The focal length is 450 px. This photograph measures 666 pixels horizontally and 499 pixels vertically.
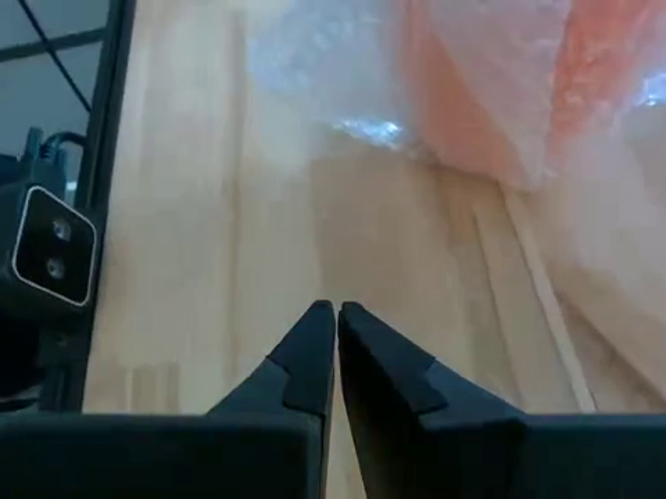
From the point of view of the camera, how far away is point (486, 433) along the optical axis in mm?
42

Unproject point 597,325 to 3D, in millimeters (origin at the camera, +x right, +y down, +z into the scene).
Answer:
(99, 29, 175)

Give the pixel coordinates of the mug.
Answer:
(527, 83)

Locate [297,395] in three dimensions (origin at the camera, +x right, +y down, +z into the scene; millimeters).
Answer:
(-5, 20, 62)

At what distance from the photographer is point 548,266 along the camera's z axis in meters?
0.187

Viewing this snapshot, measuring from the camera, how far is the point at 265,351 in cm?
18.1

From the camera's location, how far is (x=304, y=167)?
218mm

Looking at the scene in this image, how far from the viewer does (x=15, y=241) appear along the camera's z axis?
0.160 meters

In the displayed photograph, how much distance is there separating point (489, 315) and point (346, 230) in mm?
68

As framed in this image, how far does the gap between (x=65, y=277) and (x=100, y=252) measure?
27mm

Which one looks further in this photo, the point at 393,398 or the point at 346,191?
the point at 346,191

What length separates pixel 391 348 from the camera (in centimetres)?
8.0

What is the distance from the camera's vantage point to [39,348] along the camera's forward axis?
0.609 feet

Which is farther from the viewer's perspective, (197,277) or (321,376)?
(197,277)

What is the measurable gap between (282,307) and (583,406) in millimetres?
117

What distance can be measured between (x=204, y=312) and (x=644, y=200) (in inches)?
7.55

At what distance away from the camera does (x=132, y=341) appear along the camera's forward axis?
0.614 ft
